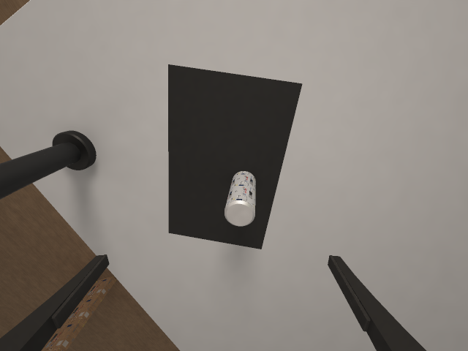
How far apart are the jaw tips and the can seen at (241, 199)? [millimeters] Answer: 248 mm away.
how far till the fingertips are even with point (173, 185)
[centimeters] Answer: I'd say 37.7 cm.
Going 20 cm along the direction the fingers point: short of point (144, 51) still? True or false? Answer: true
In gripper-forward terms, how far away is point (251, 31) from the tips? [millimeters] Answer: 343 mm ahead.
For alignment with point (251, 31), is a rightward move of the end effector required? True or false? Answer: true
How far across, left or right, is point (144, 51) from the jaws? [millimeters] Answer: 164 mm to the left, approximately.
